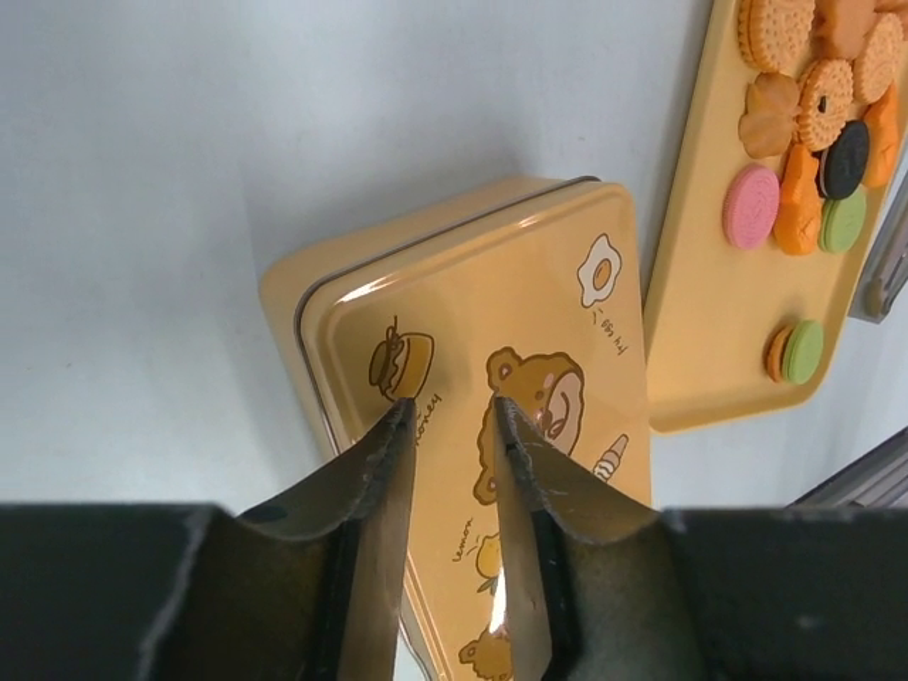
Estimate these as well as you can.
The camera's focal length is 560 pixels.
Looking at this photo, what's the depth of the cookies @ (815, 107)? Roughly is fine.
about 293 millimetres
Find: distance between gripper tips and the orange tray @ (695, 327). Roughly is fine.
about 213 millimetres
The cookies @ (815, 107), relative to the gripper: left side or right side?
right
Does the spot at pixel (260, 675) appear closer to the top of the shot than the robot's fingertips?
no
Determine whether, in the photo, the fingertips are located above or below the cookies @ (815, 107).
below
